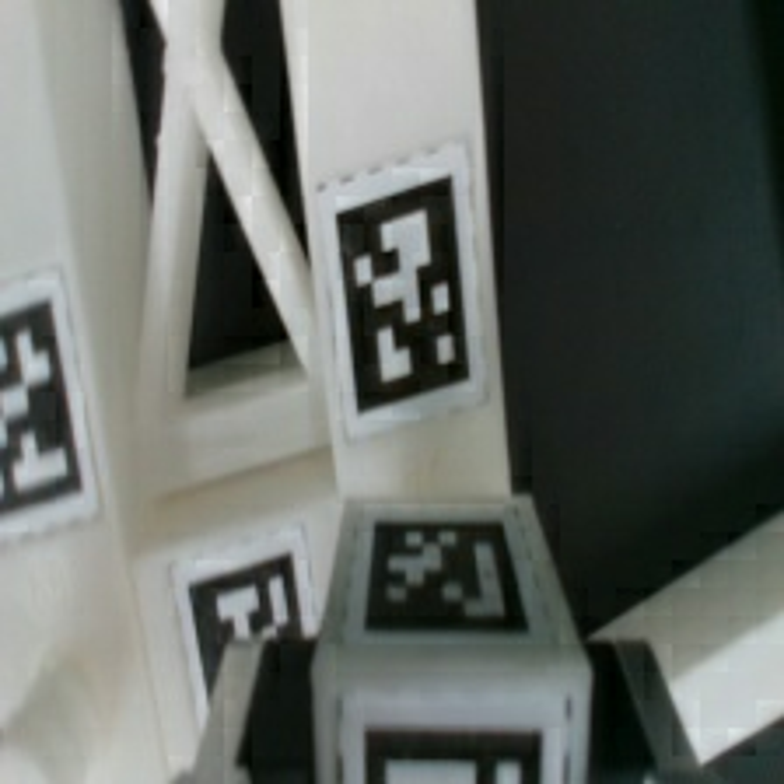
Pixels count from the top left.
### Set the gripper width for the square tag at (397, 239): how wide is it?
0.023m

